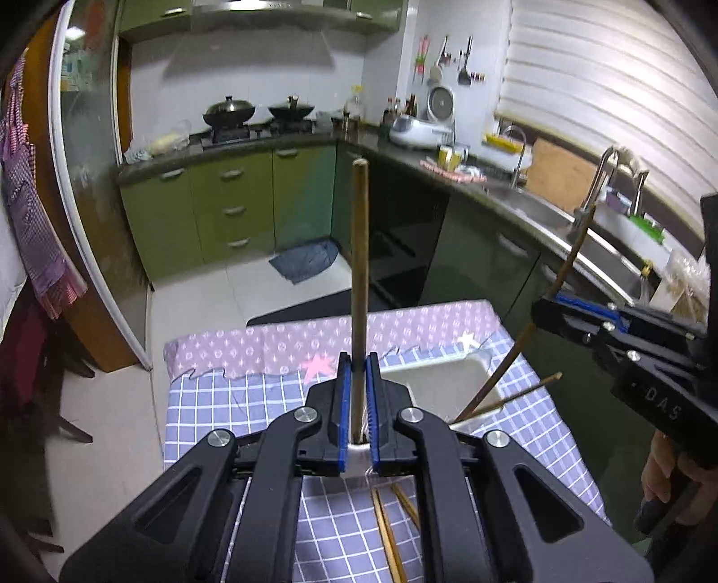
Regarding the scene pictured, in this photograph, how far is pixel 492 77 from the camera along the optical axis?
3.334 feet

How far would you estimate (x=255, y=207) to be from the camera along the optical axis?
1496 millimetres

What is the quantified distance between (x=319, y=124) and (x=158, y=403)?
1980 mm

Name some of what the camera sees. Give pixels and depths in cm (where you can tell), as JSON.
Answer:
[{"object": "blue checked cloth", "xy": [207, 422], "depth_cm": 30.5}, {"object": "lighter chopstick", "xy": [516, 396]}, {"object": "white utensil holder", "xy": [442, 381], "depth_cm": 24.5}, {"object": "sink counter", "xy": [552, 236], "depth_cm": 68.8}, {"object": "brown chopstick", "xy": [360, 269]}]

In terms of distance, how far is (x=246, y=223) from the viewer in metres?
1.529

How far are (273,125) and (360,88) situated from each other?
0.782m

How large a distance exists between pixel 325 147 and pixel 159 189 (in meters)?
0.970

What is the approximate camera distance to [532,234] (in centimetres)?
69.5

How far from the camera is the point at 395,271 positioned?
1406 mm

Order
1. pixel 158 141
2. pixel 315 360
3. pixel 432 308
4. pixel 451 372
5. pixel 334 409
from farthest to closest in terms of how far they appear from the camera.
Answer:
1. pixel 158 141
2. pixel 432 308
3. pixel 315 360
4. pixel 451 372
5. pixel 334 409

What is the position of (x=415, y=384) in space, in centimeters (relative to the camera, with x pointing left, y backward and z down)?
(-5.4, -23.8, 8.2)

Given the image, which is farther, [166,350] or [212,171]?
[212,171]

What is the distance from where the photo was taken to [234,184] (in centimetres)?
132.9

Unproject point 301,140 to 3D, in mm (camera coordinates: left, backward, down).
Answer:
(309, -1358, -859)

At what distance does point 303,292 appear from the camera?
5.286 ft

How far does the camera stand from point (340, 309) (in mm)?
1520

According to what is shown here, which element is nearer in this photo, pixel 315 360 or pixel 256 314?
pixel 315 360

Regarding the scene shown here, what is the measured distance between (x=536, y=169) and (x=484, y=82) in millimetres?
596
